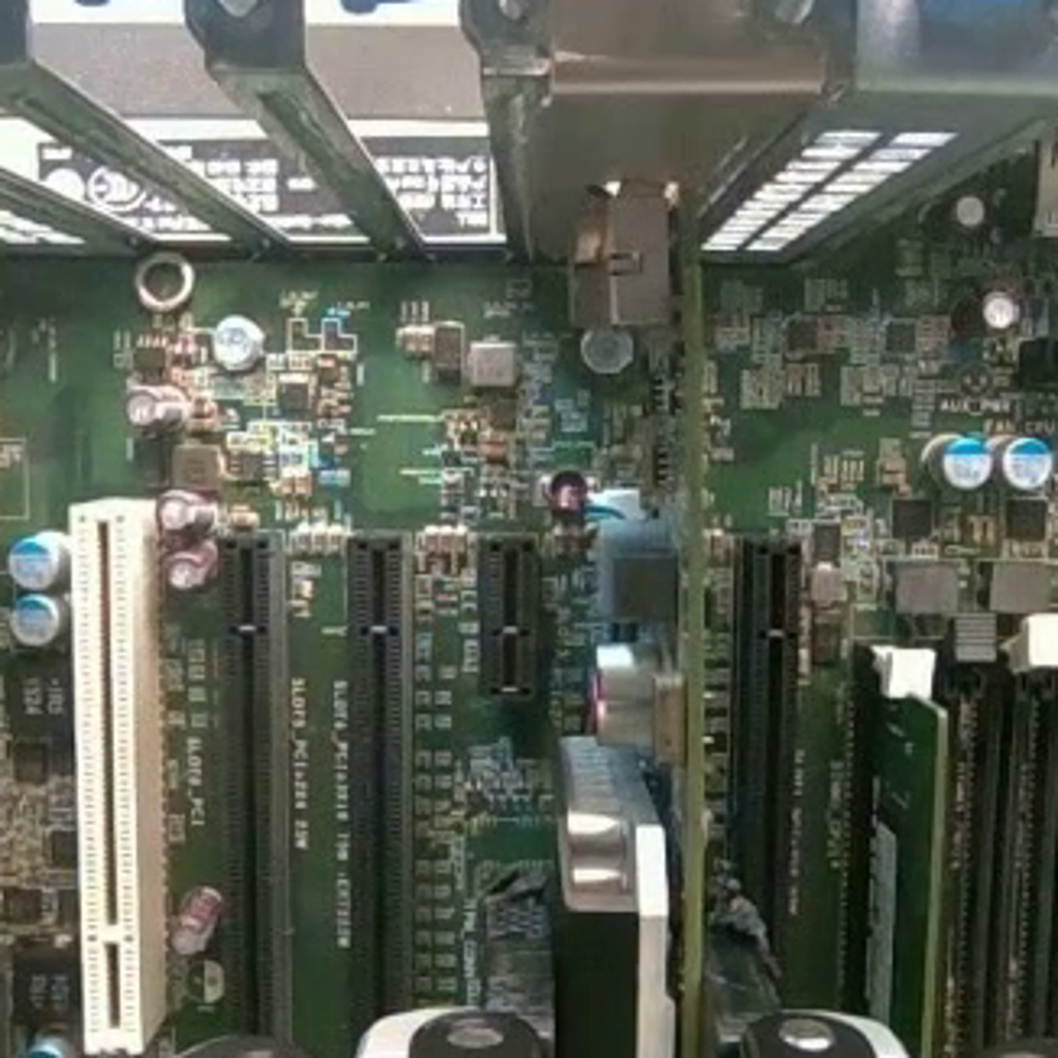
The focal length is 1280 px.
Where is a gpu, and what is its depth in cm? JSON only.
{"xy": [615, 946], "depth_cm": 12.2}
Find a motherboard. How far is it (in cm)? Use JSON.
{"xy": [394, 397], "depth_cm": 20.4}
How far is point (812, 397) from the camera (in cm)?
20.4
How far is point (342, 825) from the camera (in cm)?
20.9
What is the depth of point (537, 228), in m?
0.174
